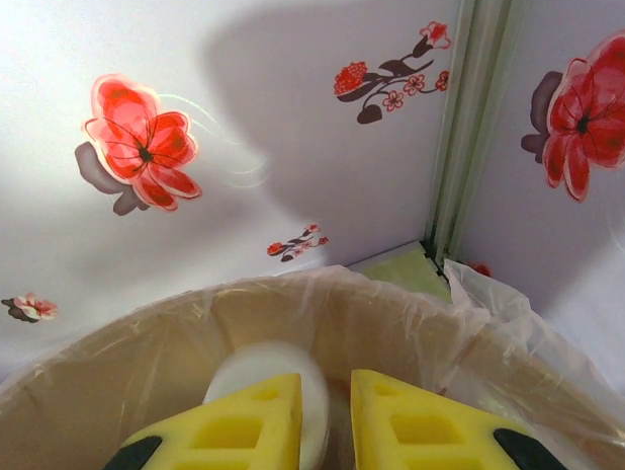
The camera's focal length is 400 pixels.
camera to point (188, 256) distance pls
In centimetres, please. around 39.6 cm
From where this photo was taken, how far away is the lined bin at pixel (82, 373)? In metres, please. around 0.137 m
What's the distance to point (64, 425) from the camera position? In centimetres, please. around 13.8 cm
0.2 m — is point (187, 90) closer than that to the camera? no
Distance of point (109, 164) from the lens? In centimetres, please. around 30.0 cm
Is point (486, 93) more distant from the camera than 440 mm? no
